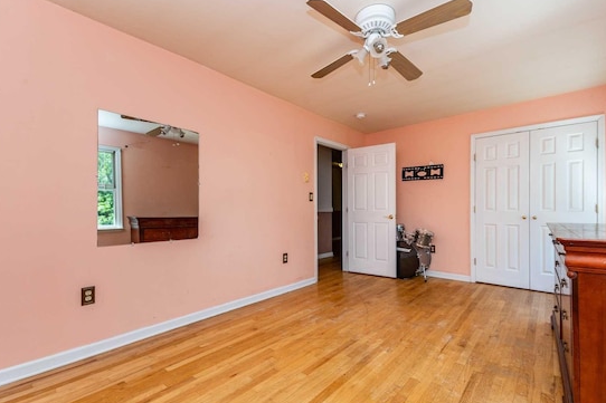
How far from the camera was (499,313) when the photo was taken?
2733 millimetres

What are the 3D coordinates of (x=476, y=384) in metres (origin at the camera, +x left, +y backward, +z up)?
(-1.04, -1.64, -1.09)

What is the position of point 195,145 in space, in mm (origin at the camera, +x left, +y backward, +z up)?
(997, -2853, 519)

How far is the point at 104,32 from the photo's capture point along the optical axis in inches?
91.9

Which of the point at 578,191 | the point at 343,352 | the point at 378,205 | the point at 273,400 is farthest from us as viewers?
the point at 378,205

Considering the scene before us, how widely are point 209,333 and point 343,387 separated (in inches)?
51.9

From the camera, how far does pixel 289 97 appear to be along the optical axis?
3613mm

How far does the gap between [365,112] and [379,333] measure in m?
2.86

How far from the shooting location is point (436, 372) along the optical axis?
70.3 inches

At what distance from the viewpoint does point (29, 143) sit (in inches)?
79.9

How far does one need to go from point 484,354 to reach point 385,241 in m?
2.34

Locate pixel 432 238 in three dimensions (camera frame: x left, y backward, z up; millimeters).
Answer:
(-1947, -4245, -556)

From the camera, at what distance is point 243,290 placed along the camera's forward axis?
3.20 m

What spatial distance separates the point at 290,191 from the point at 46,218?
233 centimetres

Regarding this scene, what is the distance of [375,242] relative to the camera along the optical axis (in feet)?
14.4

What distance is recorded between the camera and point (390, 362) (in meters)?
1.93

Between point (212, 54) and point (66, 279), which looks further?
point (212, 54)

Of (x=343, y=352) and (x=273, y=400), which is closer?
(x=273, y=400)

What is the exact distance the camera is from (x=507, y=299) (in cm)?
313

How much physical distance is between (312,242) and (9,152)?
9.94 ft

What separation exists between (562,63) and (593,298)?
2.47 meters

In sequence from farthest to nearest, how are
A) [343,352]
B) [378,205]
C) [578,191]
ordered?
[378,205] → [578,191] → [343,352]

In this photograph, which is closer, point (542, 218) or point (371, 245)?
point (542, 218)
